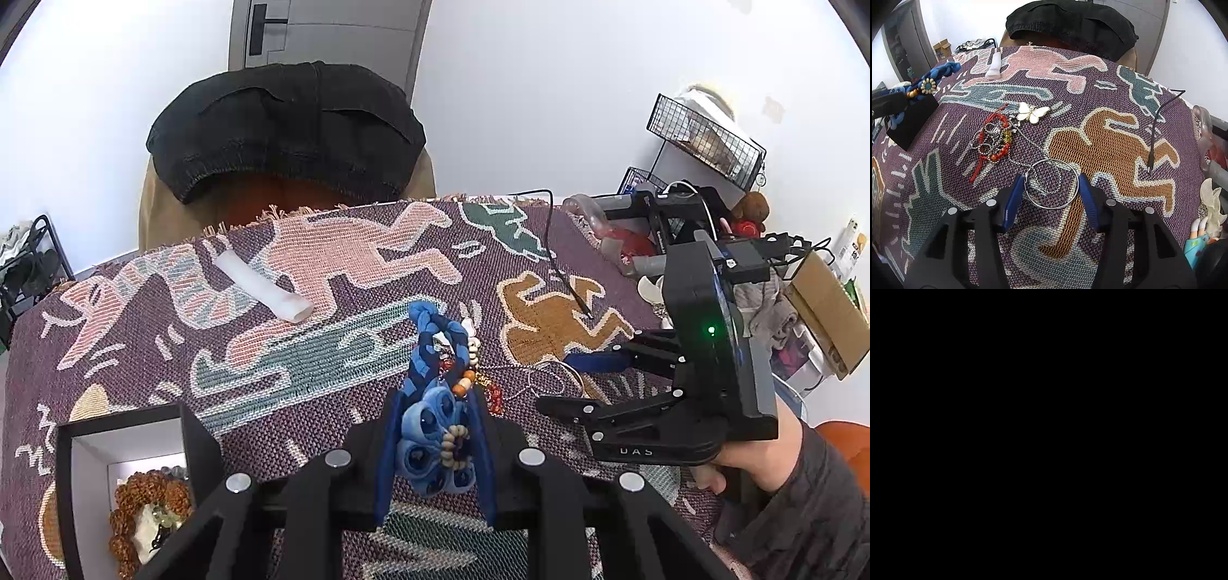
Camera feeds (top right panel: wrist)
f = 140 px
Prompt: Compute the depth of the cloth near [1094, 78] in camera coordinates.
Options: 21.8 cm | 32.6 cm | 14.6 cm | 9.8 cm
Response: 21.8 cm

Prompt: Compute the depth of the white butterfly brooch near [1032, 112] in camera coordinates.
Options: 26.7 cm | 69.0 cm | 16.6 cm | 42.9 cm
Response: 16.6 cm

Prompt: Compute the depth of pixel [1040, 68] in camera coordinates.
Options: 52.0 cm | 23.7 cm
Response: 23.7 cm

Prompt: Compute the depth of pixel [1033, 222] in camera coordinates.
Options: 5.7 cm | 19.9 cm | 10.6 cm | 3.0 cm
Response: 10.6 cm

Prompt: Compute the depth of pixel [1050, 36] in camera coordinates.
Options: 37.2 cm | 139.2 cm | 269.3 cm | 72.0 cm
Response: 37.2 cm

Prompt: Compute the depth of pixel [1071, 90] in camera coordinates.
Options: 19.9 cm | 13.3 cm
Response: 19.9 cm

